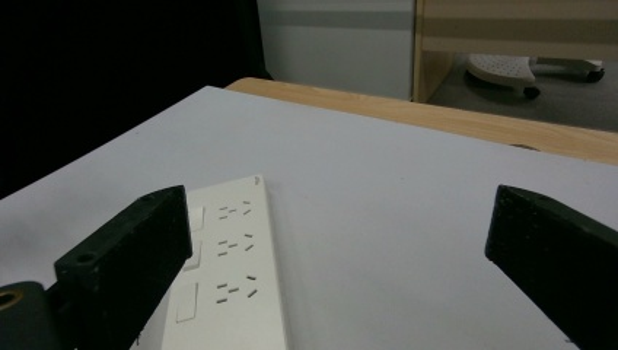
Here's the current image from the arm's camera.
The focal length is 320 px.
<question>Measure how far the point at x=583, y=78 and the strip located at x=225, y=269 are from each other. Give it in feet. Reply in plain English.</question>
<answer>Approximately 6.6ft.</answer>
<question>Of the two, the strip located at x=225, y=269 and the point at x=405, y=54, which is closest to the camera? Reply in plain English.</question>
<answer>The strip located at x=225, y=269 is closer.</answer>
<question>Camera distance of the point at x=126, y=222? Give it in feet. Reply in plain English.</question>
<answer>Approximately 0.2ft.</answer>
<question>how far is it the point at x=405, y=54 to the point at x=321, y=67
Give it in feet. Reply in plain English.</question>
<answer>Roughly 1.4ft in a straight line.</answer>
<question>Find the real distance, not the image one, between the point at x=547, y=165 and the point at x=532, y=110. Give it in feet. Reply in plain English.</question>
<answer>Roughly 4.5ft in a straight line.</answer>
